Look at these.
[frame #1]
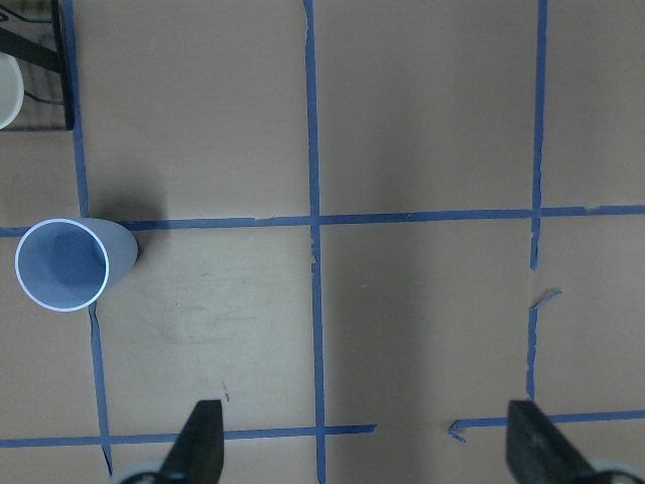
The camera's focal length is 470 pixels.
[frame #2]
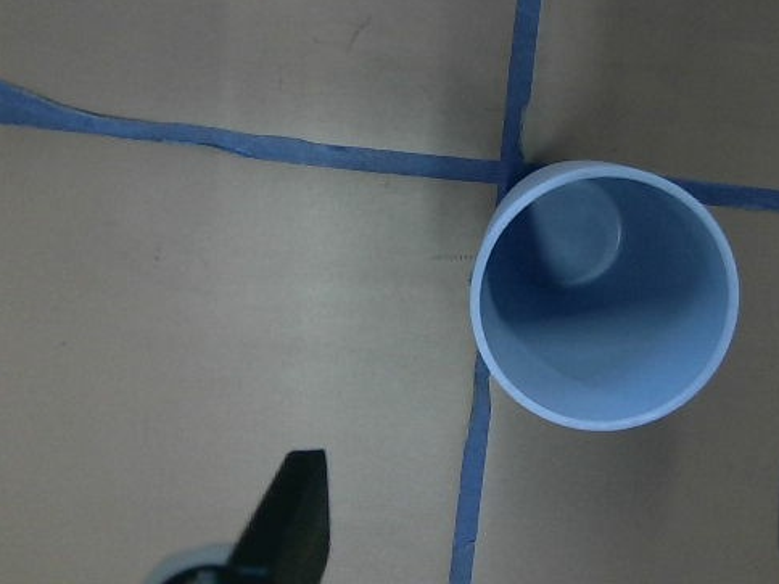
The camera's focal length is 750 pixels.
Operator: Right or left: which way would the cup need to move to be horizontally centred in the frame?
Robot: left
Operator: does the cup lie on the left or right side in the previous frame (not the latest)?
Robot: left
